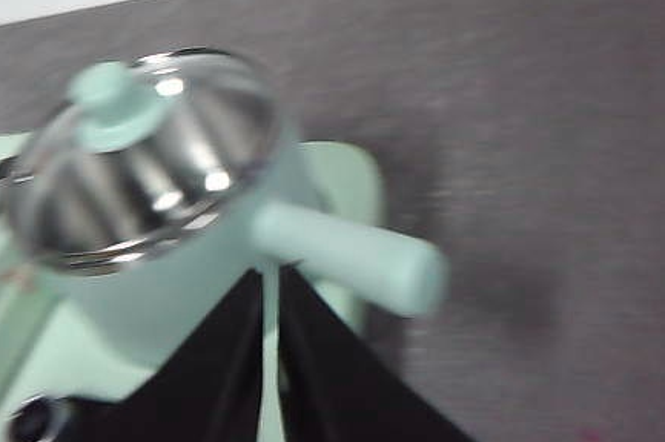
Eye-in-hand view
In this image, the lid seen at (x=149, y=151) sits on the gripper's left.
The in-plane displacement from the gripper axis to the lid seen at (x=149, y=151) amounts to 0.058m left and 0.061m down.
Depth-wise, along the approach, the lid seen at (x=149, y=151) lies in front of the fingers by 0.205m.
